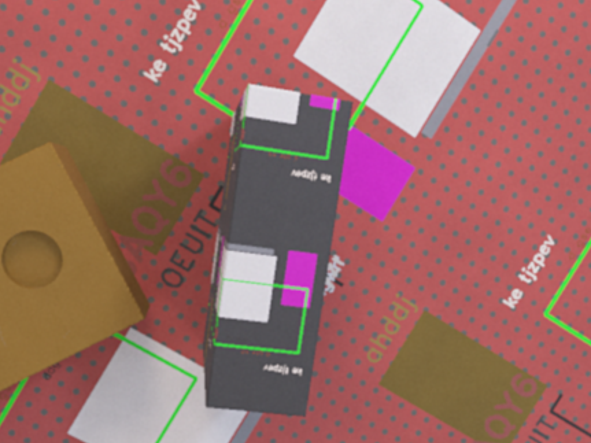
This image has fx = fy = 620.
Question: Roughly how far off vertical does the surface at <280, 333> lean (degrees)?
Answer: 90

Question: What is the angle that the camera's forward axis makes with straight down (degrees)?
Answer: 10

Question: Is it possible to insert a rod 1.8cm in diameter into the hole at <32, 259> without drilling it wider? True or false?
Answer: true

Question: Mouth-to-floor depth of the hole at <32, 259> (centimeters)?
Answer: 0.5

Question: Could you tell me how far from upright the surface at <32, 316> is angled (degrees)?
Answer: 90

